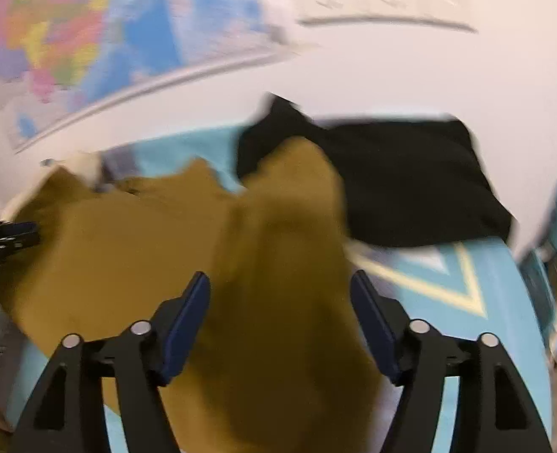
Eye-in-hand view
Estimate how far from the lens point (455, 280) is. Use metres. 0.196 metres.
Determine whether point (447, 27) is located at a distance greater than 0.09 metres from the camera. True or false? True.
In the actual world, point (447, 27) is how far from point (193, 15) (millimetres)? 336 millimetres.
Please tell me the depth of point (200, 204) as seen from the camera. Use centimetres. 28.4 centimetres.
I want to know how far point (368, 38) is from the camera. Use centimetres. 25.0 centimetres.
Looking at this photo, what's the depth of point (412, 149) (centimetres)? 27.3 centimetres.
